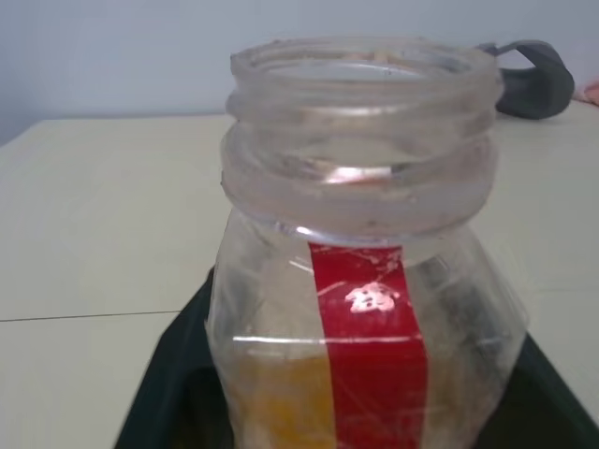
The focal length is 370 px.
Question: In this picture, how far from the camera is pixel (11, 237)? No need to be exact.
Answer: around 30cm

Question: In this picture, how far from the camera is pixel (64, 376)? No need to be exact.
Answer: around 19cm

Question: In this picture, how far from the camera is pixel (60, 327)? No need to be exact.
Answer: around 22cm

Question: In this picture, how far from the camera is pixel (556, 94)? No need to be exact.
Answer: around 44cm

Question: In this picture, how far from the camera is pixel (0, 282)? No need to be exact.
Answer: around 25cm

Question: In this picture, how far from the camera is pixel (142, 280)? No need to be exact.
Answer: around 25cm

